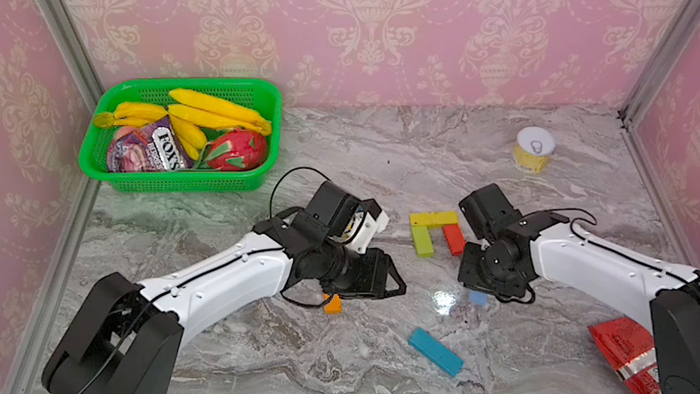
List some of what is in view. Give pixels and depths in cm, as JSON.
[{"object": "lime green block", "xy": [420, 224], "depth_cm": 103.3}, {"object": "red dragon fruit", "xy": [234, 150], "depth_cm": 105.3}, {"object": "green plastic basket", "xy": [96, 151], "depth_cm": 107.5}, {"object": "yellow white can", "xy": [533, 144], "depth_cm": 109.9}, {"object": "purple snack packet", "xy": [156, 148], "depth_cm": 107.4}, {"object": "lower yellow banana", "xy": [192, 142], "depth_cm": 111.3}]
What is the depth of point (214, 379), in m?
0.867
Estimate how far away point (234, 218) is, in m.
1.059
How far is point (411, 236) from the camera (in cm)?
102.3
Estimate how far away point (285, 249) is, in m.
0.626
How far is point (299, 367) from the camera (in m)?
0.880
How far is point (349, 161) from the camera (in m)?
1.153
